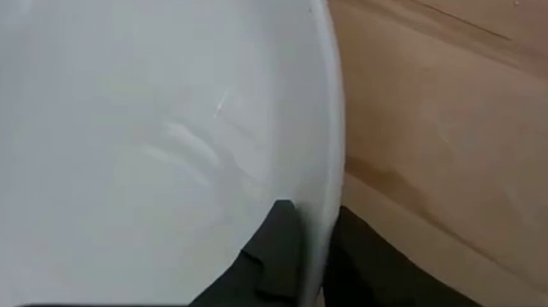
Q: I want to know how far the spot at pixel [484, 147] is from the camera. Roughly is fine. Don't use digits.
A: four inches
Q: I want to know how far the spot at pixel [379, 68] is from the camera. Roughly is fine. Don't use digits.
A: five inches
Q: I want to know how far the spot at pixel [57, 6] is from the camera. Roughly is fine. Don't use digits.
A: seven inches
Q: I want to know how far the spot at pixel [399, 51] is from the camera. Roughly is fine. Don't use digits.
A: five inches
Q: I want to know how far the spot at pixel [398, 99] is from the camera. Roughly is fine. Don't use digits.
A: five inches
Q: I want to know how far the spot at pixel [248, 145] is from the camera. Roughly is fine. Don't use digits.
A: five inches
